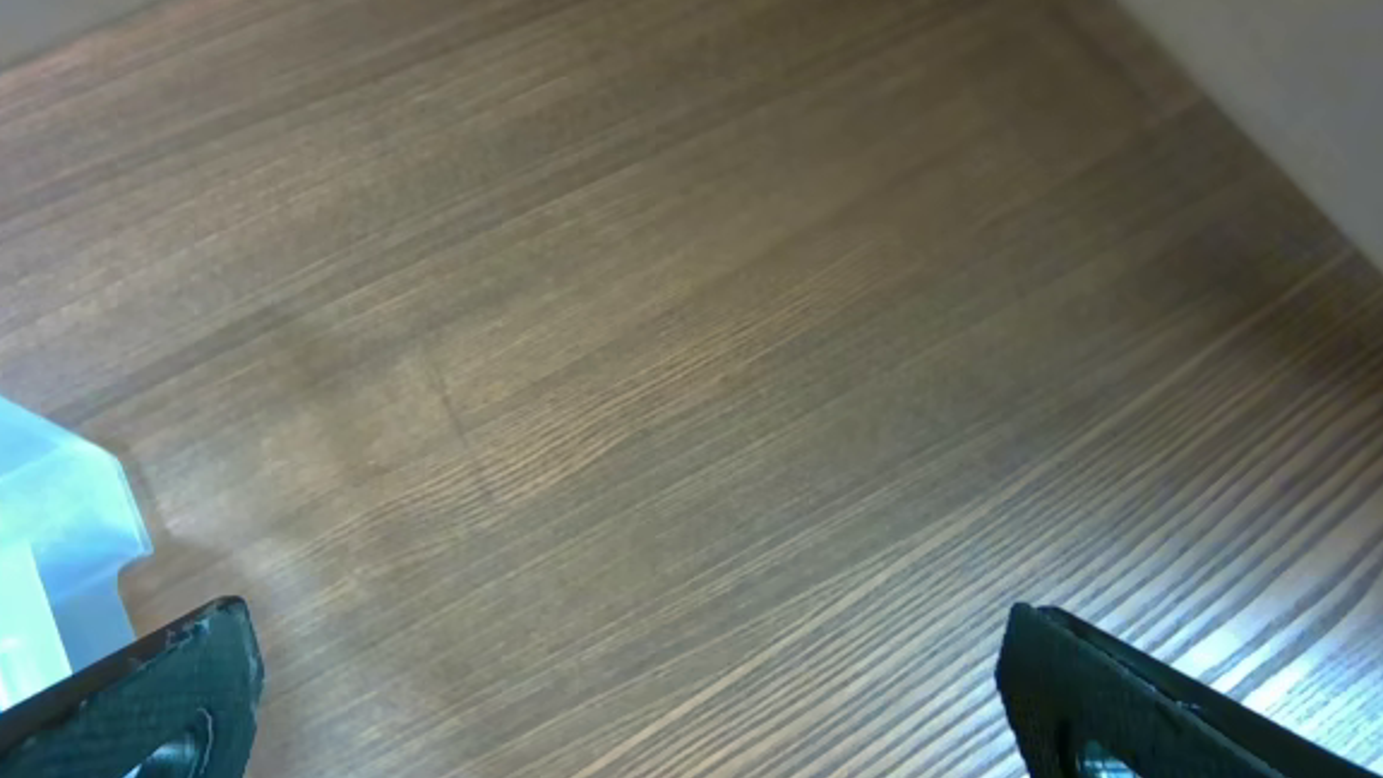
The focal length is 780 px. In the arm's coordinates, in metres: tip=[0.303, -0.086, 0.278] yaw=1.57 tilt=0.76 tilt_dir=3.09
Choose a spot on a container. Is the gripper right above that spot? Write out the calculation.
Container: at (8, 536)
Spot straight below the gripper: (621, 627)
Gap right in the image ≈ -0.207 m
Gap up in the image ≈ 0.026 m
Image right, in the arm's axes = (cos(yaw), sin(yaw)) = (cos(1.57), sin(1.57)) = (0.001, 1.000)
Image up, in the arm's axes = (-sin(yaw), cos(yaw)) = (-1.000, 0.001)
Move = gap right · image right + gap up · image up = -0.207 · (0.001, 1.000) + 0.026 · (-1.000, 0.001) = (-0.026, -0.207) m
New position = tip + move = (0.303, -0.086) + (-0.026, -0.207) = (0.277, -0.293) m
Distance to move = √((-0.026)² + (-0.207)²) = 0.209 m
Lined up (within 0.02 m)? 0.209 ≥ 0.02, so no
